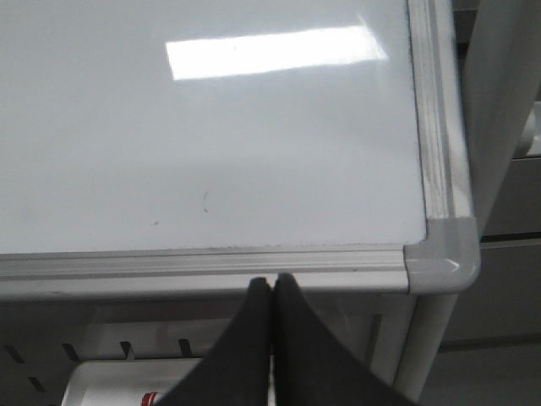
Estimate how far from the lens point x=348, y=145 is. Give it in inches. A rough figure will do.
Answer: 7 inches
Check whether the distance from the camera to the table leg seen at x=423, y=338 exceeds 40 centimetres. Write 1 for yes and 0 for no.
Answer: 0
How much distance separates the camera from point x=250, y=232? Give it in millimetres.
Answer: 183 millimetres
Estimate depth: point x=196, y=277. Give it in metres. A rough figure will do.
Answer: 0.18 metres
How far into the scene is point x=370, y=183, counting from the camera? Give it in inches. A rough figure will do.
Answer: 7 inches
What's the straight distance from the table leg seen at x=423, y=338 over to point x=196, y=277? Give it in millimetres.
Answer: 165 millimetres
